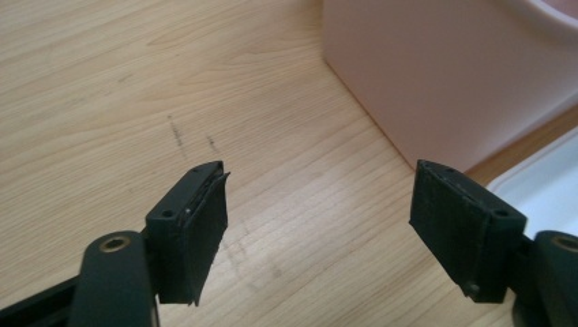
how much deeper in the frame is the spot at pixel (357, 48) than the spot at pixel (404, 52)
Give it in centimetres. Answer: 3.4
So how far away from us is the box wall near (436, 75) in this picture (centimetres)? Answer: 14.5
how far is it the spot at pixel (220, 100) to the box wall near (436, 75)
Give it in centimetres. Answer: 15.1
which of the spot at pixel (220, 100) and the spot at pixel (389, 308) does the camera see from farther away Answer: spot at pixel (220, 100)
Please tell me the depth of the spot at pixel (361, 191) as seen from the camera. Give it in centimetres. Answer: 19.6
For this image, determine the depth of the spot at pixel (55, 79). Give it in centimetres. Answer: 23.8
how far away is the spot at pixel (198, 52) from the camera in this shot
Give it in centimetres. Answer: 24.8
